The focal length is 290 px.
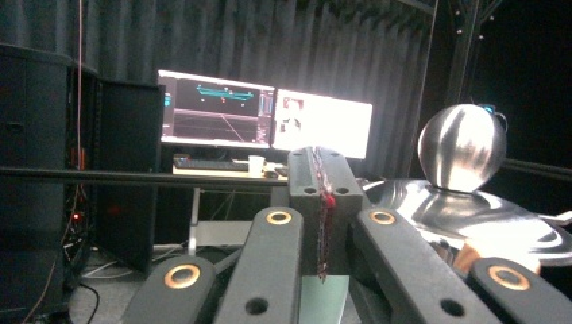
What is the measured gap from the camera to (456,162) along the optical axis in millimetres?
113

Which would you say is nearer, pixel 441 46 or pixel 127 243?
pixel 441 46

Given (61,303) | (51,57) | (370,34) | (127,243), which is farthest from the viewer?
(370,34)

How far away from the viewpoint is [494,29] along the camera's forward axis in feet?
4.340

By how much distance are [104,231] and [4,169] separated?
40.46 inches

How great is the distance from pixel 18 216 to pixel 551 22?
2.184m

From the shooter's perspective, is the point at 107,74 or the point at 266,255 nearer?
the point at 266,255

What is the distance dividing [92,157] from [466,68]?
2041mm

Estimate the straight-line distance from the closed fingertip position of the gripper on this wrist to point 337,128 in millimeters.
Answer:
1687

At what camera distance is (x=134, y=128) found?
1.513 metres

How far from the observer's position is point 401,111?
243.0 cm

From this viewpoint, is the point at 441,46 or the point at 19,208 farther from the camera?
the point at 441,46

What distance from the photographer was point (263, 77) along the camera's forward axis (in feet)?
6.518

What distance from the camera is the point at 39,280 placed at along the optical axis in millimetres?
1160

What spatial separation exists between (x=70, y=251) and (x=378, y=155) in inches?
83.80

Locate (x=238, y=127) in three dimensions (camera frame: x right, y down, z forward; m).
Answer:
(-0.252, -0.183, 1.545)

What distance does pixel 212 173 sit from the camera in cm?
137.6

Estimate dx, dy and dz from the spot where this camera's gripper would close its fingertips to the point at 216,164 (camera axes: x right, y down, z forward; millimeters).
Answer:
(-357, 6, 1353)

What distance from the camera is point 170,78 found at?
1.396 m

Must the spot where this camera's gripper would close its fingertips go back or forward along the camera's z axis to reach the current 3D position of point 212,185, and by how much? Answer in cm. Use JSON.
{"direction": "forward", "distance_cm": 91.9}

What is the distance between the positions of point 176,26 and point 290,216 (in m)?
2.000

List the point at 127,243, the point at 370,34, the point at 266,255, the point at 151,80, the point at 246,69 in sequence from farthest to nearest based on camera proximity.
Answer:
the point at 370,34 > the point at 246,69 > the point at 151,80 > the point at 127,243 > the point at 266,255

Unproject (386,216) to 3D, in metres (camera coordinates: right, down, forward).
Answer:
(0.026, 0.014, 0.077)

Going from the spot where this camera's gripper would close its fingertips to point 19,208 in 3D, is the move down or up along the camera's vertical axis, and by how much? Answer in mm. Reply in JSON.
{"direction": "down", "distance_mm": 171}

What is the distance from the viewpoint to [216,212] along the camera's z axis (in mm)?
1896

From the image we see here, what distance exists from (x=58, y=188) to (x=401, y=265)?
139.2 centimetres

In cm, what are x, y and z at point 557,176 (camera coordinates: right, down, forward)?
(97.0, 4.9, 103.7)
